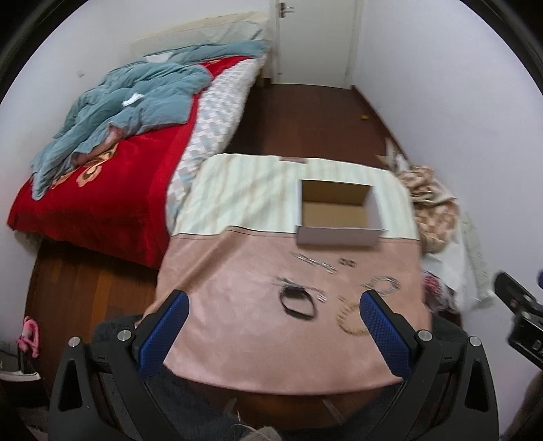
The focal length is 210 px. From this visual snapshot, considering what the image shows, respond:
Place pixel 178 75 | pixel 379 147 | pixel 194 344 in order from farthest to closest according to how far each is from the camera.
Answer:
1. pixel 379 147
2. pixel 178 75
3. pixel 194 344

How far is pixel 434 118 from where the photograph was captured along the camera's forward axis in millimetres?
774

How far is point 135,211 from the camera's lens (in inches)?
18.04

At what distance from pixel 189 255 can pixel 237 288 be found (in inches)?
4.96

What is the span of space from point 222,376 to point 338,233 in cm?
34.1

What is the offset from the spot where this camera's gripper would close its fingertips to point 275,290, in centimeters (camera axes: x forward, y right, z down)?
(24.7, 0.4, 7.7)

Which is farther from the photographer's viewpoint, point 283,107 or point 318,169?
point 283,107

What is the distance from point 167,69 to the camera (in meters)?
0.73

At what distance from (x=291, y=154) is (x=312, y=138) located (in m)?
0.25

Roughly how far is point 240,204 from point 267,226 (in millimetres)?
88

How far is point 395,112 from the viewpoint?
1197 mm

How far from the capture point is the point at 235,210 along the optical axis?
0.47 metres

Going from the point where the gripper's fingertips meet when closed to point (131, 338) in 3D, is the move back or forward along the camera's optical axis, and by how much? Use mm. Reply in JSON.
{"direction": "back", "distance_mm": 68}

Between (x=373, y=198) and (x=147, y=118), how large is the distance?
78.1cm

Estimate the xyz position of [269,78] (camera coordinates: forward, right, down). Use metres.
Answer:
(1.897, -0.033, -1.718)

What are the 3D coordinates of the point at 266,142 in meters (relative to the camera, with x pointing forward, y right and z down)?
(1.323, -0.043, -0.593)

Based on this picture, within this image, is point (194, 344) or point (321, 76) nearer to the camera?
point (194, 344)

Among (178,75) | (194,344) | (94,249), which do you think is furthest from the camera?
(178,75)

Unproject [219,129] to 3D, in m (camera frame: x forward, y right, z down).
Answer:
(0.654, -0.187, -0.353)

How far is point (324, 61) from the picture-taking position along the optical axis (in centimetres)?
165.9

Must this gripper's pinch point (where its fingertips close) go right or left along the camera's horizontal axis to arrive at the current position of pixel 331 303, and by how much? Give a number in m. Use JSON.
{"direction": "right", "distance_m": 0.109}

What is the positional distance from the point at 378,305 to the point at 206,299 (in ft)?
1.11

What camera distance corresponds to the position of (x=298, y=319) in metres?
0.35

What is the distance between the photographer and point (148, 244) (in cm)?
53.3

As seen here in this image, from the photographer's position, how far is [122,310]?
2.438 feet

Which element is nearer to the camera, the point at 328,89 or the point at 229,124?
the point at 229,124

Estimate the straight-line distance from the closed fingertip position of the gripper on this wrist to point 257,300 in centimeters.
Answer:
25.6
